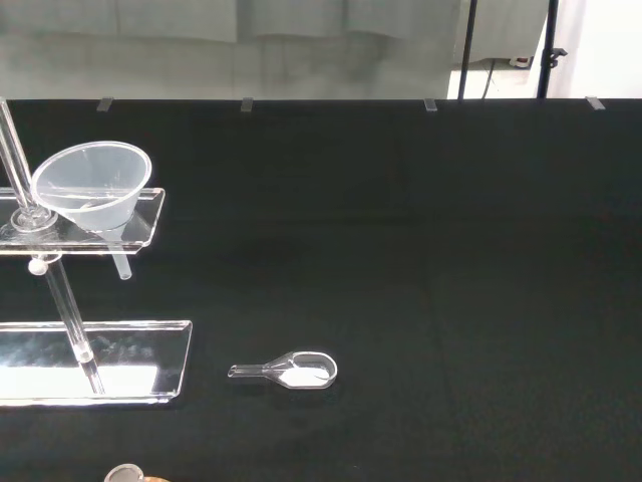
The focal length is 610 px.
Planning a pinch grasp on the funnel at pixel (90, 183): how wide is it? [centimeters] Answer: 7.9 cm.
